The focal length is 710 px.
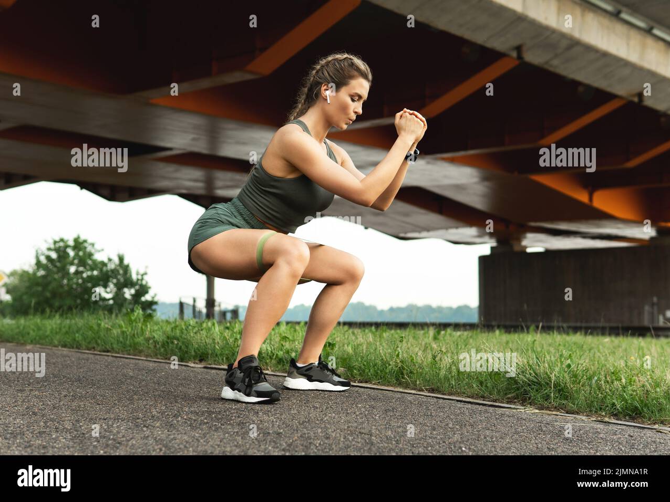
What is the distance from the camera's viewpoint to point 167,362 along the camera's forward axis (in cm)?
589

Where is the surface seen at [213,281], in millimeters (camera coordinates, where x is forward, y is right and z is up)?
(30545, -5248, -1300)

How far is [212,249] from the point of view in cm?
387

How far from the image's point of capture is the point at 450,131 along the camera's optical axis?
17666 millimetres

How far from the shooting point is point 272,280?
3716mm

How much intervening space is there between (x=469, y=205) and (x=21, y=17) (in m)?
17.6

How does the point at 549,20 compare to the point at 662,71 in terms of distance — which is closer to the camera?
the point at 549,20

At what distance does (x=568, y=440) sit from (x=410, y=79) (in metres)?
12.6

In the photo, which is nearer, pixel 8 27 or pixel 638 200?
pixel 8 27

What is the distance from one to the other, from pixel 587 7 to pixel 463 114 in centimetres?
552

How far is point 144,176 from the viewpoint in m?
22.0

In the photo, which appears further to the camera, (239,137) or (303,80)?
(239,137)

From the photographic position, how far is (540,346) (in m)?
7.20

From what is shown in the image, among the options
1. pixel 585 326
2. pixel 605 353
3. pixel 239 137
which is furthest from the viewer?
pixel 585 326

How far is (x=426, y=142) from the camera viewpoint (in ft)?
58.2

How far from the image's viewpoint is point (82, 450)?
2.59 m

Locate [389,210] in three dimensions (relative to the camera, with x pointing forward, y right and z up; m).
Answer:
(28.04, 2.16, 1.59)

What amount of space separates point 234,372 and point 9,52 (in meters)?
10.1

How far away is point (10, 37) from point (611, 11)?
10.3 m

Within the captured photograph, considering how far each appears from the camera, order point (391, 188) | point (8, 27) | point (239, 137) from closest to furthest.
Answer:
point (391, 188), point (8, 27), point (239, 137)

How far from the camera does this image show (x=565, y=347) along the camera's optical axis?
7.25 meters

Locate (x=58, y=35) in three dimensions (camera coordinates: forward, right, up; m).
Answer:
(12.12, -4.73, 3.68)

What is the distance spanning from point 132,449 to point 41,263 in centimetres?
4113
